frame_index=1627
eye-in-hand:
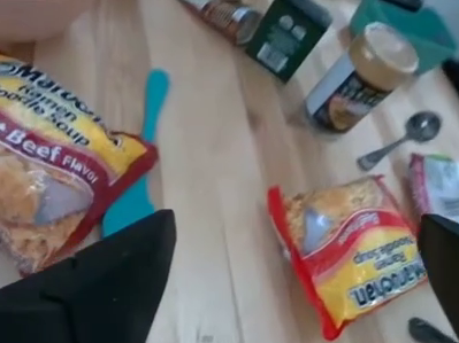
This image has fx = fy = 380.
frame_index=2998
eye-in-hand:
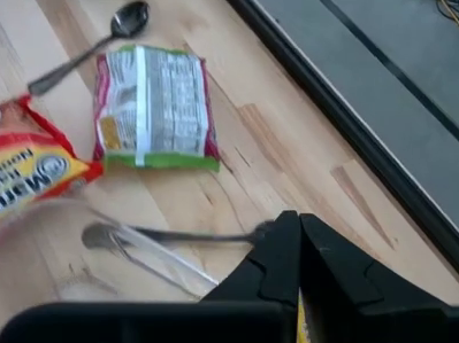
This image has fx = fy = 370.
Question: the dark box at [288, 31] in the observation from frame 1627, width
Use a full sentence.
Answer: From the image, the width of the dark box at [288, 31] in the observation from frame 1627 is estimated at 6 centimetres.

